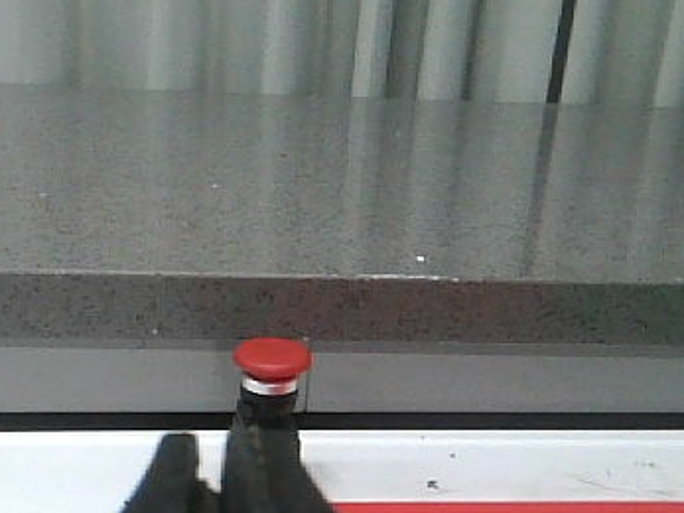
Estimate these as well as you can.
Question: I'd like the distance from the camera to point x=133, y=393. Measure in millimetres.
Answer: Roughly 539 mm.

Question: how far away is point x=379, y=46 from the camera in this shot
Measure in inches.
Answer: Roughly 45.7 in.

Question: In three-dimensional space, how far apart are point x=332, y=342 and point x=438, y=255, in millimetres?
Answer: Roughly 85 mm.

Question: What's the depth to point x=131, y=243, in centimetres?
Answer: Roughly 55.0 cm.

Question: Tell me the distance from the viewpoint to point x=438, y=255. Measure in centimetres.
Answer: Roughly 57.9 cm.

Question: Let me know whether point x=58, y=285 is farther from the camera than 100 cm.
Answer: No.

